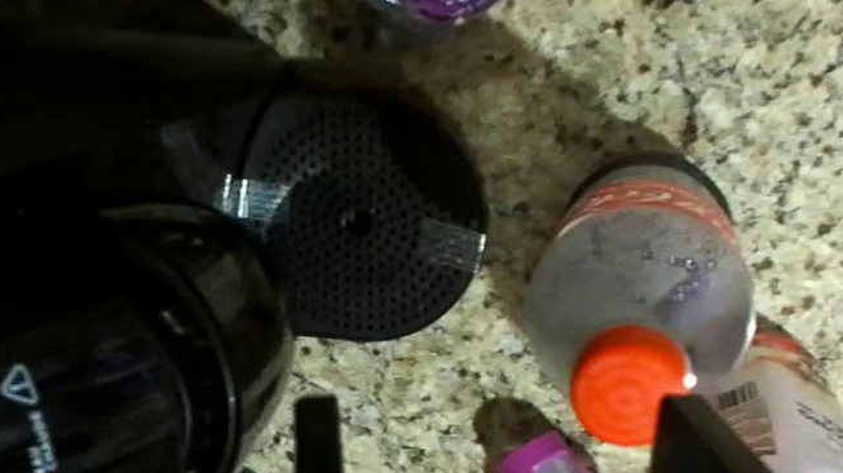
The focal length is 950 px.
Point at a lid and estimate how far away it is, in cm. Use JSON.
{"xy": [632, 363], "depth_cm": 24.5}
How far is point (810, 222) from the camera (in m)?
0.427
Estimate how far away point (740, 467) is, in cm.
13.8
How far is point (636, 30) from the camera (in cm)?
42.3
